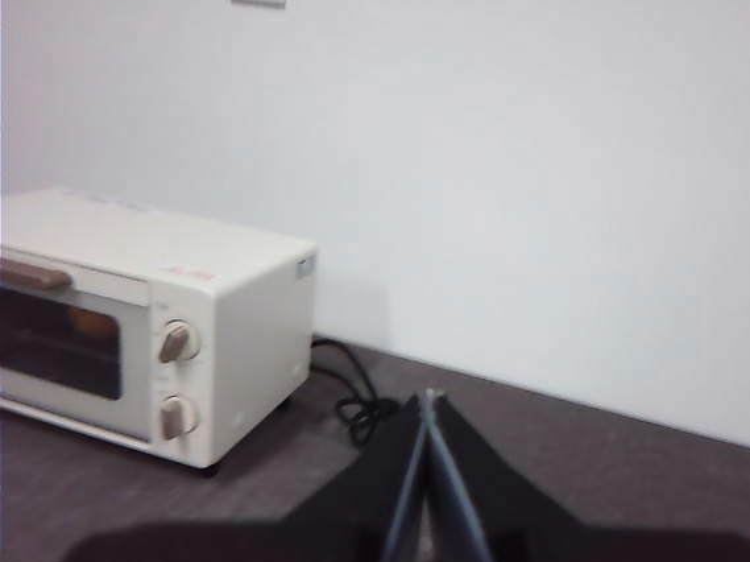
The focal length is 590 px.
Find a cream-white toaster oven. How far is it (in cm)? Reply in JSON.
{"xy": [156, 327], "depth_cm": 52.5}
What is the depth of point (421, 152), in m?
0.821
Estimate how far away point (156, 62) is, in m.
0.888
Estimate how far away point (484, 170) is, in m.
0.806
